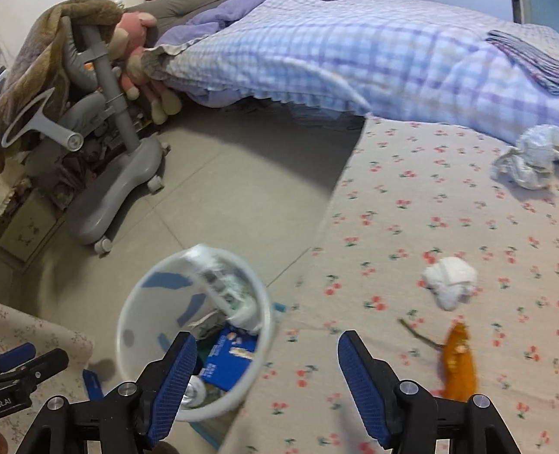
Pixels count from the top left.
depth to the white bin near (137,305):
27.4 centimeters.
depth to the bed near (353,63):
43.1 centimeters.
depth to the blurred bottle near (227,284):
29.6 centimeters.
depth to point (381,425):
5.7 centimeters.
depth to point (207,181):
90.6 centimeters.
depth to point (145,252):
77.6 centimeters.
